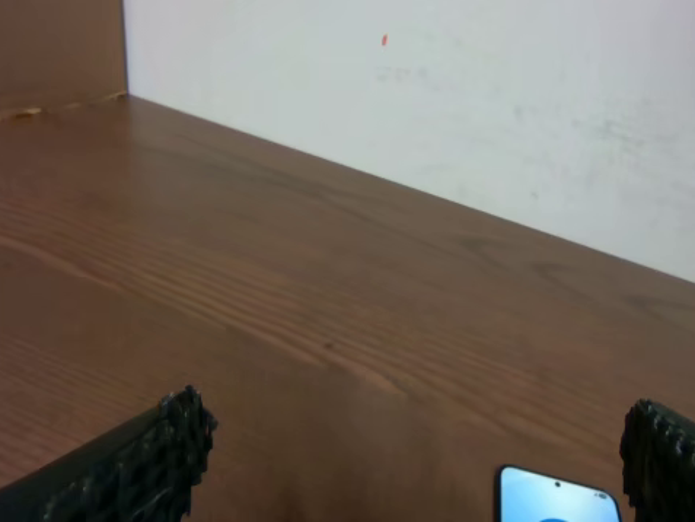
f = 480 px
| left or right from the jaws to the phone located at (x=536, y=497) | Right. |
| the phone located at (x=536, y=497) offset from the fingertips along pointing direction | 0.11 meters. |
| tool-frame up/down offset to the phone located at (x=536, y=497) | Down by 0.17 meters. |
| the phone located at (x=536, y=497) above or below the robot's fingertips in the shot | Below. |
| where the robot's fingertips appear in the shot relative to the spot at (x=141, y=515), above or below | Above. |
